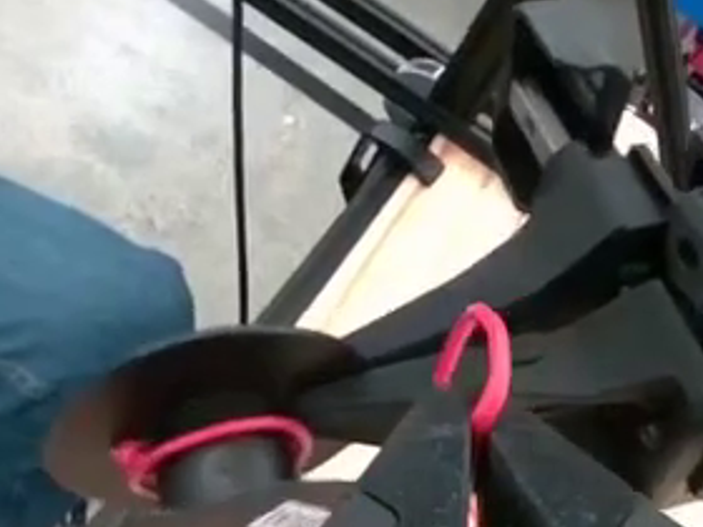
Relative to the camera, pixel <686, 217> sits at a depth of 16 centimetres.
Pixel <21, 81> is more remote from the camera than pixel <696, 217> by 133 centimetres.
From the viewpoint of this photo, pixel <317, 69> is 179 centimetres away.
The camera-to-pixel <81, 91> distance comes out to 153 centimetres.
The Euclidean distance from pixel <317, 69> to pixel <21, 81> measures 61 centimetres.
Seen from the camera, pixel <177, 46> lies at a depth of 168 centimetres.
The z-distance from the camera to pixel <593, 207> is 16 centimetres.
